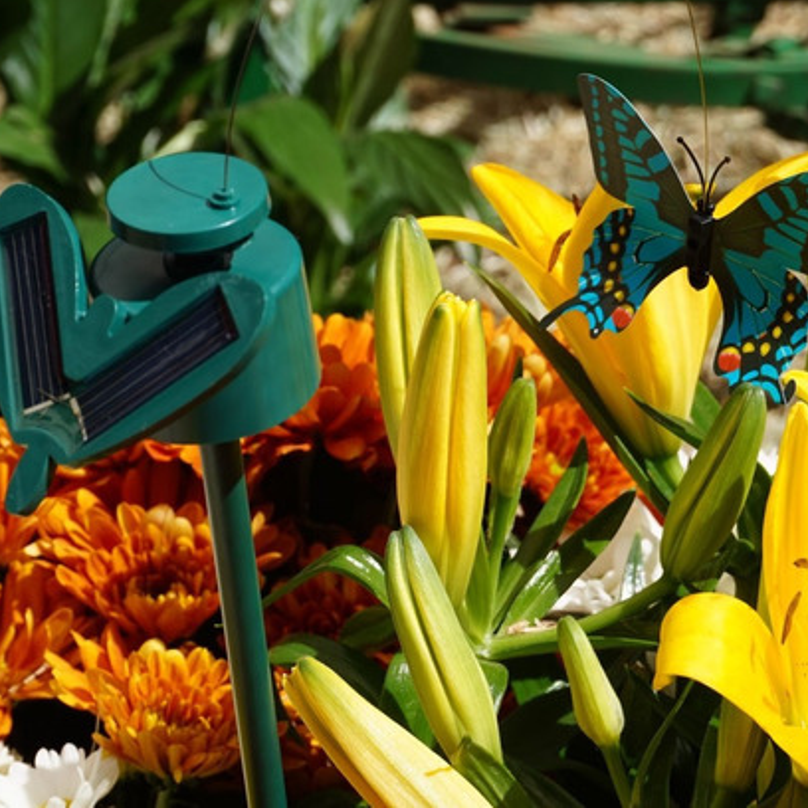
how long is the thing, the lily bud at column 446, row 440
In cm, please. 8.8cm.
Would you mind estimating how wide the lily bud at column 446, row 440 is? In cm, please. 2.5cm.
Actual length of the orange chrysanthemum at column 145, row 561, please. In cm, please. 8.1cm.
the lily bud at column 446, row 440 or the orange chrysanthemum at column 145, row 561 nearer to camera The lily bud.
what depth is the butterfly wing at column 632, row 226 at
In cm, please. 72.1cm.
